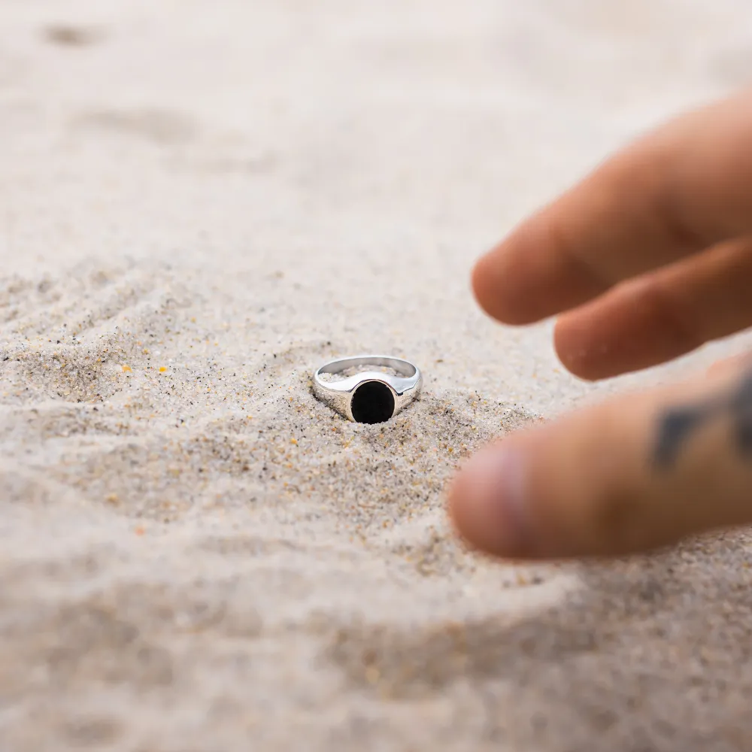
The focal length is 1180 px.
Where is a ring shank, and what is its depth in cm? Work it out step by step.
Position in the image: (369, 361)
Opposite edges: (322, 365), (416, 368)
Apparent size = √((416 − 322)² + (368 − 365)²) = 94 px
True size ≈ 2.0 cm
Depth = focal length × true size ÷ apparent size = 1180 × 2.0 ÷ 94 = 25.1 cm
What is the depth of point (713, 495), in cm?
15.8
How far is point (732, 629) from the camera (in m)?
0.19
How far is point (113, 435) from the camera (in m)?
0.21
